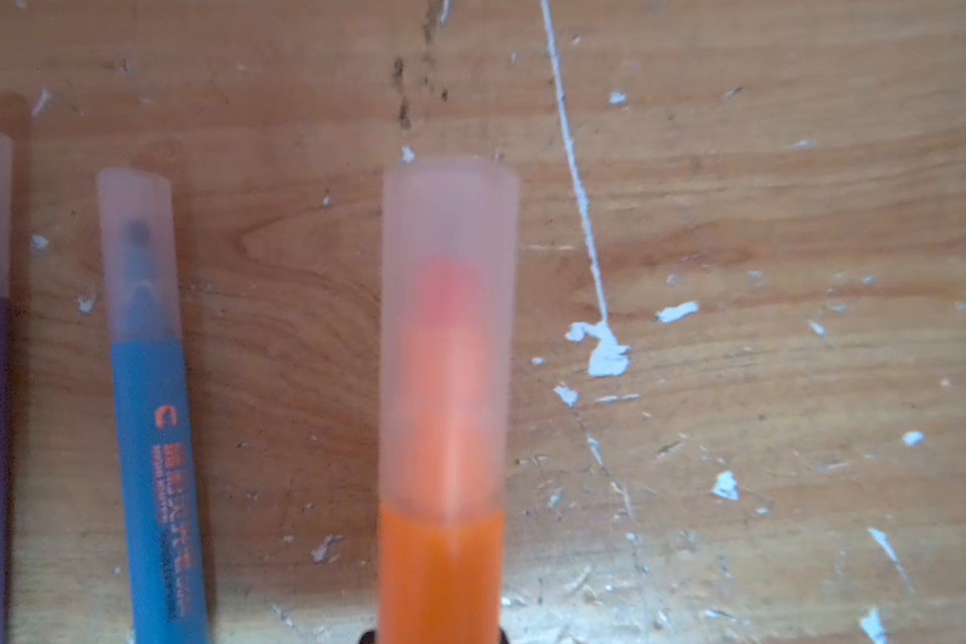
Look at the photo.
Give me the longest visible dimension of the translucent pen cap at pixel <140, 260>. Give it in centimetres.
3.6
please estimate depth for the translucent pen cap at pixel <140, 260>
Give it in centimetres.
11.7
